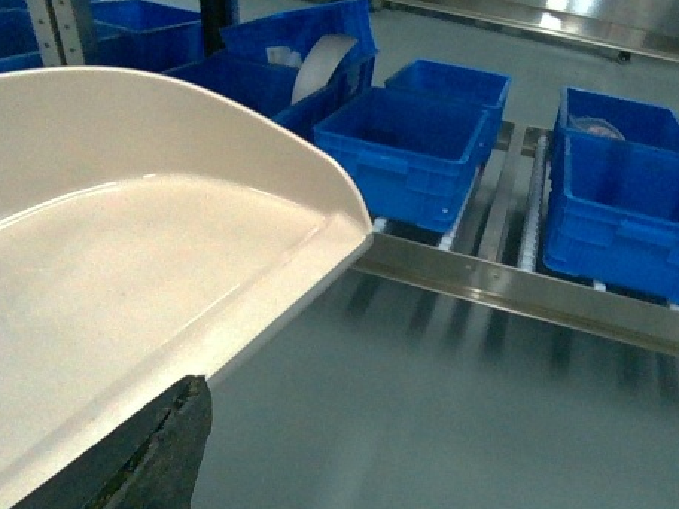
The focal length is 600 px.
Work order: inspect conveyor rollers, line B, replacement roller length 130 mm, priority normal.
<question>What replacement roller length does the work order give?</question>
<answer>130 mm</answer>
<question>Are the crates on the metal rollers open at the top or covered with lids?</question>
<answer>Open at the top</answer>
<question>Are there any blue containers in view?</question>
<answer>Yes, there are several blue containers in view.</answer>
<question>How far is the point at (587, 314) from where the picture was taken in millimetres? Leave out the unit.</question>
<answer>1081</answer>
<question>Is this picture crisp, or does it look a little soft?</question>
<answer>A little soft</answer>
